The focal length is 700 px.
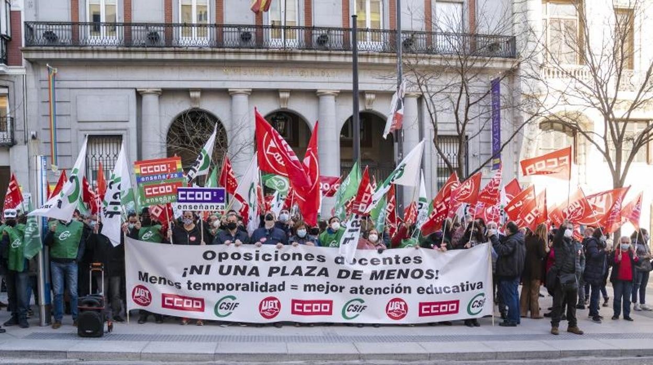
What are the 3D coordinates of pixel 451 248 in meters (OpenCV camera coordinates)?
(2.38, 1.25, 13.34)

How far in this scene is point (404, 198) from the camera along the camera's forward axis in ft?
87.5

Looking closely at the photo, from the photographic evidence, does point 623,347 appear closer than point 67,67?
Yes

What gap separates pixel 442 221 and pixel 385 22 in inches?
630

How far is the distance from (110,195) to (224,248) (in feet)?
6.82

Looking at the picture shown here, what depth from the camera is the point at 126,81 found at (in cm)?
2575

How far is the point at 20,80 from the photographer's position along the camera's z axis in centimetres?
2527

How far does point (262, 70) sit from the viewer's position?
1044 inches

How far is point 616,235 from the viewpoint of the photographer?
61.3ft

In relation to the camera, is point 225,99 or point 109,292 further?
point 225,99

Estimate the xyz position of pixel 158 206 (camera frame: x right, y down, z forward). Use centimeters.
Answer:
(-356, 52, 1492)

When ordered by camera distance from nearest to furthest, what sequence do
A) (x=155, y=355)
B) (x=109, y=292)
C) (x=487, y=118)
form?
1. (x=155, y=355)
2. (x=109, y=292)
3. (x=487, y=118)

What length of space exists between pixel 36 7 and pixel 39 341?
60.7 ft

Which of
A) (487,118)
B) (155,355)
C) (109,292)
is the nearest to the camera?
(155,355)

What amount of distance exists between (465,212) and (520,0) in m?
14.0

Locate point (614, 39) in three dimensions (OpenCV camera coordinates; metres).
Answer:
(7.82, -3.89, 19.14)

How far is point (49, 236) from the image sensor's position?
11312 millimetres

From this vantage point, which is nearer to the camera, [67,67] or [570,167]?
[570,167]

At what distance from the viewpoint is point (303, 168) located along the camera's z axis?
40.5 ft

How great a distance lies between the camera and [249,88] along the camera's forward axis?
26.4 m

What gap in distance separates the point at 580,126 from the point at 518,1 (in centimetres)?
545

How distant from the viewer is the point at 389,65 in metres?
27.0

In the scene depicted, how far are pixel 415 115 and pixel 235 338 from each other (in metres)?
18.4
